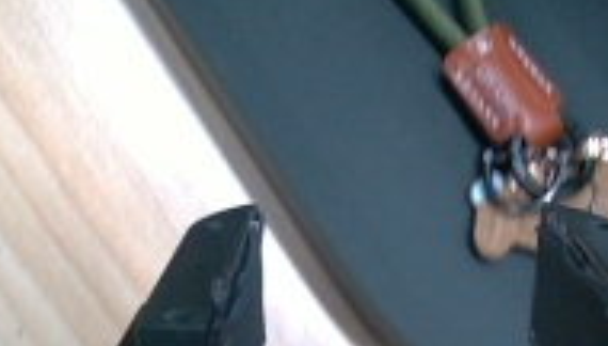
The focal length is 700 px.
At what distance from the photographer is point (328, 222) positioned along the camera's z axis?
0.209m

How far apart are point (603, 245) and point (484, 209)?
12.7 cm

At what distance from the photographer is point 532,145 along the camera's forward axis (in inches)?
8.50

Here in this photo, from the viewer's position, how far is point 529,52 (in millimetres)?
227

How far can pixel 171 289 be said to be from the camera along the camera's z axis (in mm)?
80

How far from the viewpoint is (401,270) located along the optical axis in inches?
8.08

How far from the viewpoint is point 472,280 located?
20.5cm

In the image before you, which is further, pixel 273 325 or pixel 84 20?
pixel 84 20

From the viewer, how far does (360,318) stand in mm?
201

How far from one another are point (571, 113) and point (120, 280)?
0.150 meters

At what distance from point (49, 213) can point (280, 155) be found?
70mm

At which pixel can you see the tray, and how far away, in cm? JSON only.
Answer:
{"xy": [305, 46], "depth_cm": 22.6}

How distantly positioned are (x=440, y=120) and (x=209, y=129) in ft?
0.236

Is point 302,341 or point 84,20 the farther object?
point 84,20

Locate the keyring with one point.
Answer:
(497, 94)

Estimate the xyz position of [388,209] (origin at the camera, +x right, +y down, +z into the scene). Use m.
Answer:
(0.026, 0.011, 0.211)

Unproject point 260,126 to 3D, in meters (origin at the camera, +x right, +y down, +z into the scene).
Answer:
(-0.013, -0.014, 0.217)

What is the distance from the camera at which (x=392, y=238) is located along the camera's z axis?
0.208m
